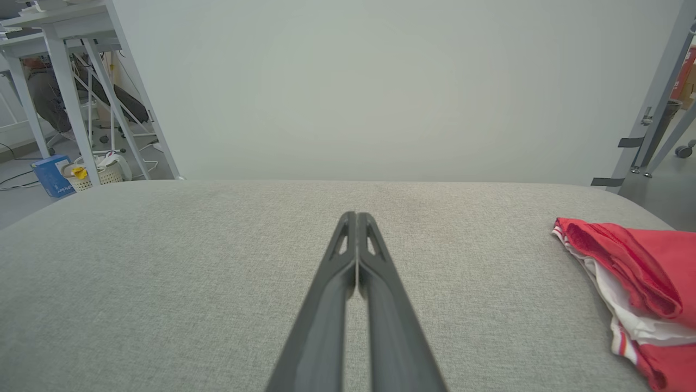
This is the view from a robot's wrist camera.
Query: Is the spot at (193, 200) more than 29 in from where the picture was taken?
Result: no
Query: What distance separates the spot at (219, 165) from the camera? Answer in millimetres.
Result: 680 mm
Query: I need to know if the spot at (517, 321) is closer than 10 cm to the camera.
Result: no
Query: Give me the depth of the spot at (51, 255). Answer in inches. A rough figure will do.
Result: 13 in
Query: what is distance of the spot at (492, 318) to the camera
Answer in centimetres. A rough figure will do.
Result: 22 cm
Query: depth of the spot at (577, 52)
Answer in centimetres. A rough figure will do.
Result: 47 cm
